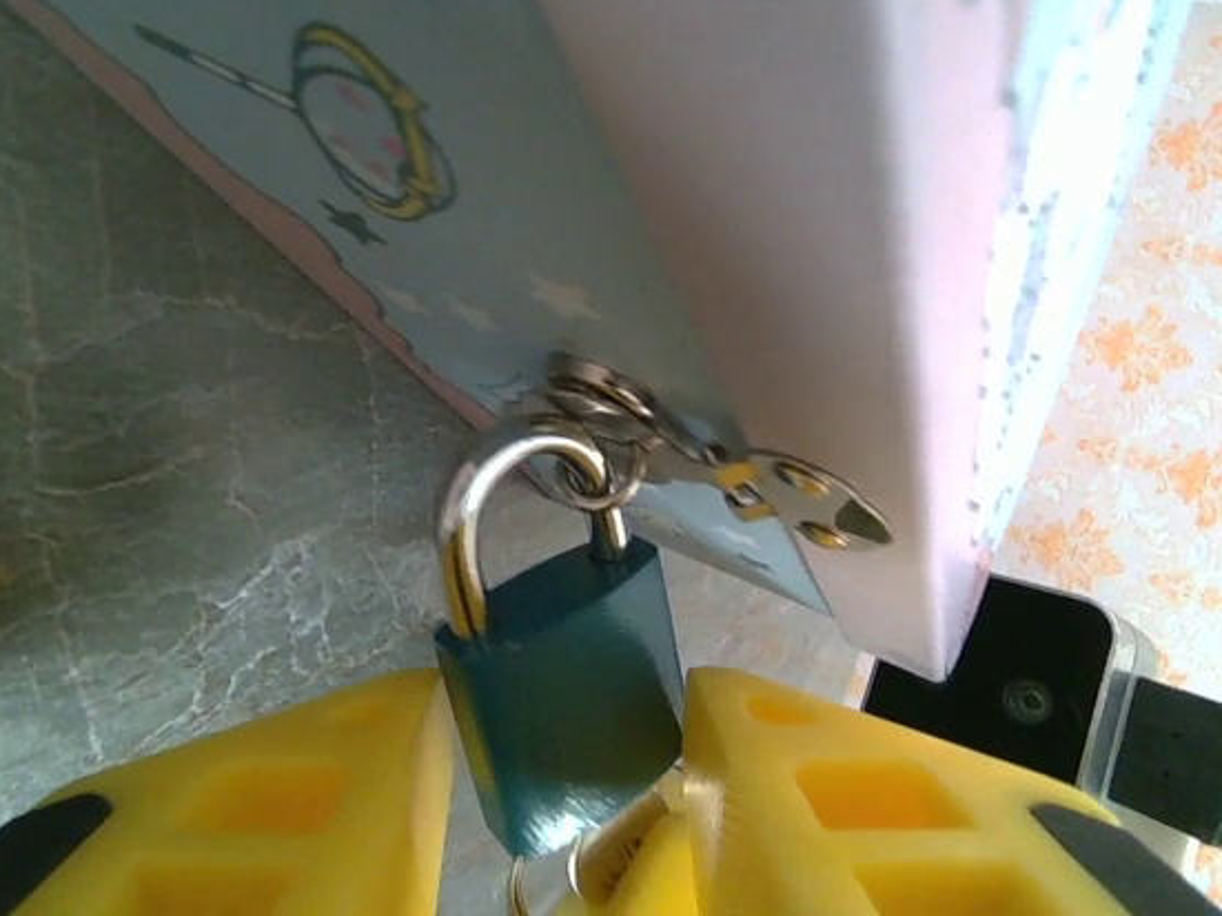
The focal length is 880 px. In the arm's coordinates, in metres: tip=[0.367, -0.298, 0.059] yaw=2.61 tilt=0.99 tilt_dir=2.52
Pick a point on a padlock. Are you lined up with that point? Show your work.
Padlock: pixel (557, 659)
Where the gripper would land if it went straight down: (565, 708)
Gap right in the picture ~ -0.003 m
Gap up in the picture ~ 0.011 m
Picture right, in the arm's axes = (cos(yaw), sin(yaw)) = (cos(2.61), sin(2.61)) = (-0.862, 0.507)
Picture up, in the arm's axes = (-sin(yaw), cos(yaw)) = (-0.507, -0.862)
Move = gap right * picture right + gap up * picture up = -0.003 * (-0.862, 0.507) + 0.011 * (-0.507, -0.862) = (-0.003, -0.011) m
Target = tip + move = (0.367, -0.298) + (-0.003, -0.011) = (0.364, -0.309) m
Length of the move = sqrt((-0.003)**2 + (-0.011)**2) = 0.011 m
Lined up (within 0.02 m)? 0.011 < 0.02, so yes
